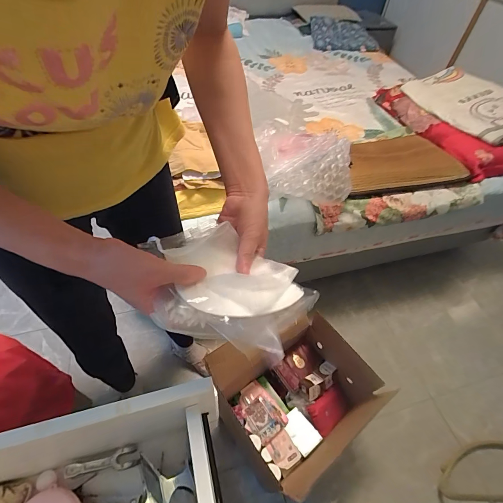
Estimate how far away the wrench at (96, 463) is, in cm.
38.0
